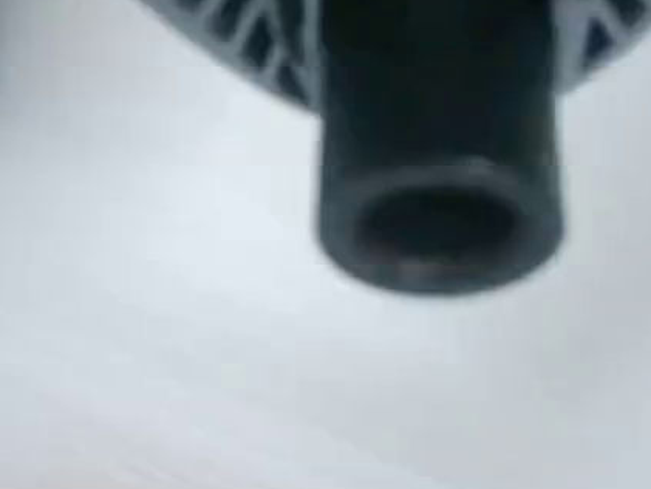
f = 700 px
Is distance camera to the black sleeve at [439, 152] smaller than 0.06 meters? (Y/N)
N
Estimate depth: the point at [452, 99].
0.102 meters
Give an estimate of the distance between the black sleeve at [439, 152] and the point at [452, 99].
0.009 meters
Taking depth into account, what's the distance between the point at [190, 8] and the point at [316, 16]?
0.026 meters
